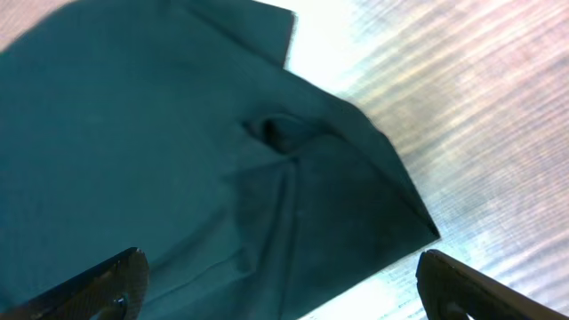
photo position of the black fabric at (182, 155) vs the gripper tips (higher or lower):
Higher.
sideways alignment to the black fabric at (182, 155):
Left 74mm.
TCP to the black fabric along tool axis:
122mm.
